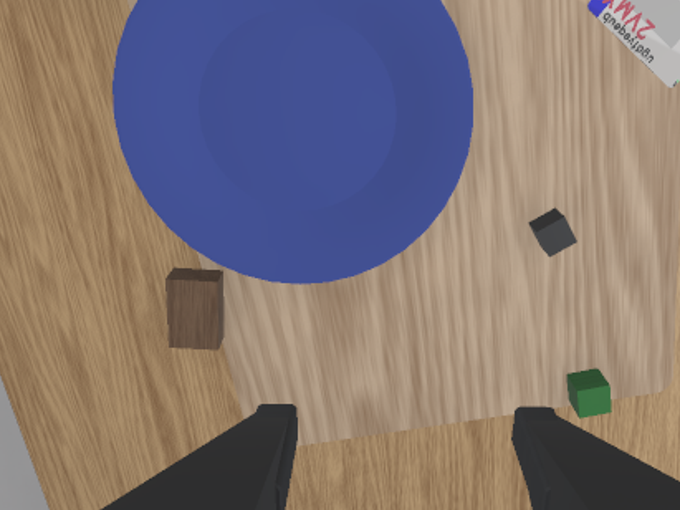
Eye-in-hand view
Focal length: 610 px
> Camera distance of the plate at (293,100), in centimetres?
About 42.4 cm.
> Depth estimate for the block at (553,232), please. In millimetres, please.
I'd estimate 434 mm.
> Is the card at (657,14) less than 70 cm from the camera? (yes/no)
Yes.
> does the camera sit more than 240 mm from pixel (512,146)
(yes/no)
Yes.
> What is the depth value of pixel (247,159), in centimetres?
43.9 cm, roughly.
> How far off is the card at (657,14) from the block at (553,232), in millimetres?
roughly 159 mm
